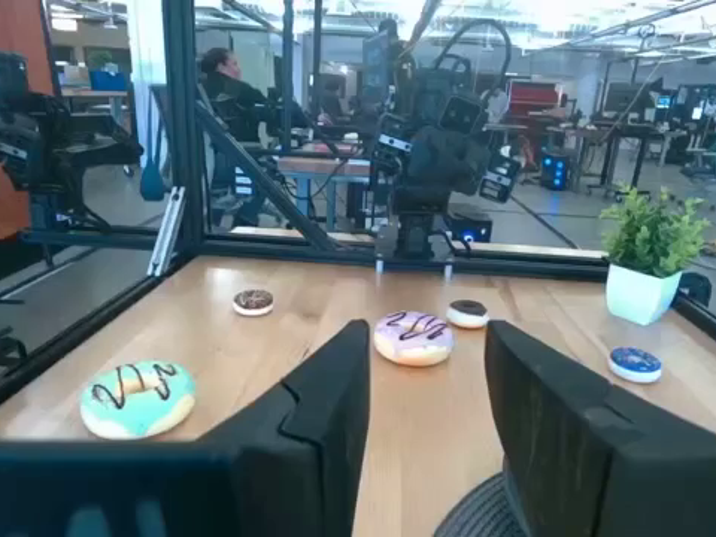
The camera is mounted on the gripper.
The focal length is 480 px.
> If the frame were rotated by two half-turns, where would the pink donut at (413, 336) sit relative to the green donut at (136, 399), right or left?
right
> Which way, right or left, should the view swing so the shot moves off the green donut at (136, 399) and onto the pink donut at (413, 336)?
right
